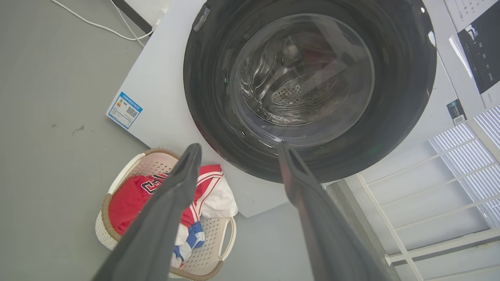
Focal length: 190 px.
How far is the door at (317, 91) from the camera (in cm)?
37.6
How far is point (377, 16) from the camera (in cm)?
30.4
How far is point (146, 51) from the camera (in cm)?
43.6
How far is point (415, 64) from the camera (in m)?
0.323
